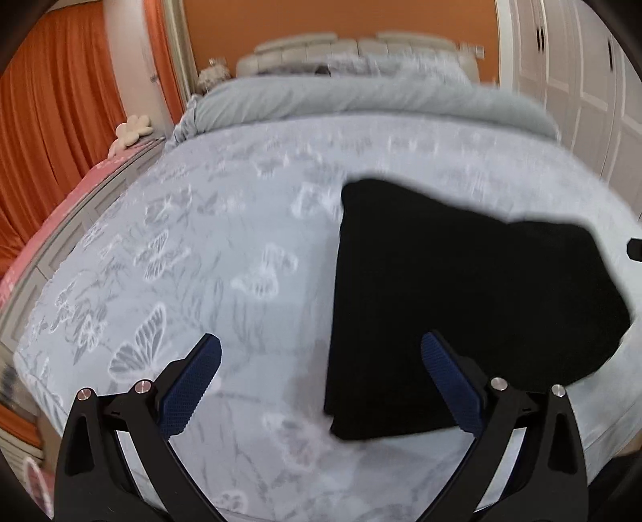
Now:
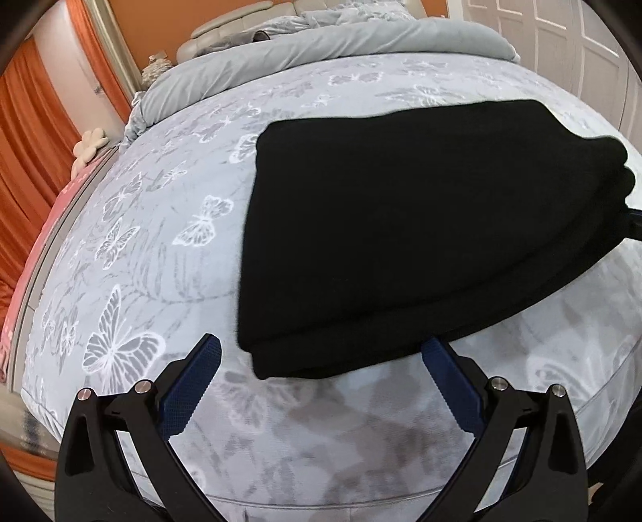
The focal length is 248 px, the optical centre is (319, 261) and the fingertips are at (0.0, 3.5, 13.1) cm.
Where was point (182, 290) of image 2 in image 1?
[242, 336]
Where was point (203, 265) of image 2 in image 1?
[266, 319]
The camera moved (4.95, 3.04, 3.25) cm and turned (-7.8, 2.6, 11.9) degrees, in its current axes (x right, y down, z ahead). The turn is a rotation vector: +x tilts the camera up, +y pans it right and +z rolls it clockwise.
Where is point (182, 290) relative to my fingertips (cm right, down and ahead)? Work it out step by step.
Same point in image 1: (242, 336)
Lens distortion: too large to triangulate
Depth ≈ 19.1 cm
Right of the camera ≈ -11.9 cm
Down from the camera ≈ 2.5 cm
From the fingertips = (right, down, depth) - fingertips = (-11.9, 2.5, 19.1) - (0.0, 3.5, 13.1) = (-11.9, -1.0, 6.0) cm
Between the fingers? no
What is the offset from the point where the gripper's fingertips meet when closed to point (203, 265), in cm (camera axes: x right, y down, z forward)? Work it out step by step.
Same point in image 1: (266, 319)
Lens distortion: too large to triangulate
Depth ≈ 20.1 cm
Right of the camera ≈ -10.2 cm
Down from the camera ≈ 0.4 cm
From the fingertips = (right, down, depth) - fingertips = (-10.2, 0.4, 20.1) - (0.0, 3.5, 13.1) = (-10.2, -3.1, 7.0) cm
Between the fingers? no
